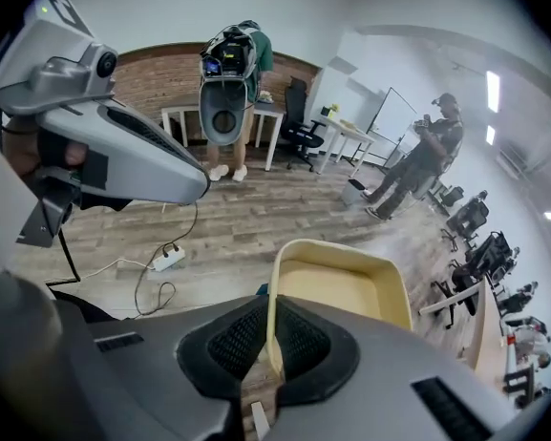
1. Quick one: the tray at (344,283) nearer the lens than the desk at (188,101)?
Yes.
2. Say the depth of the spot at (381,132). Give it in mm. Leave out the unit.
2388
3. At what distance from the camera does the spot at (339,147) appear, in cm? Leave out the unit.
279.6
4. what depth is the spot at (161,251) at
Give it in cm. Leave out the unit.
89.3
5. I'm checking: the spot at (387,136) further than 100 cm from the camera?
Yes.
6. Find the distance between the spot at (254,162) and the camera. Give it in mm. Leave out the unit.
1978
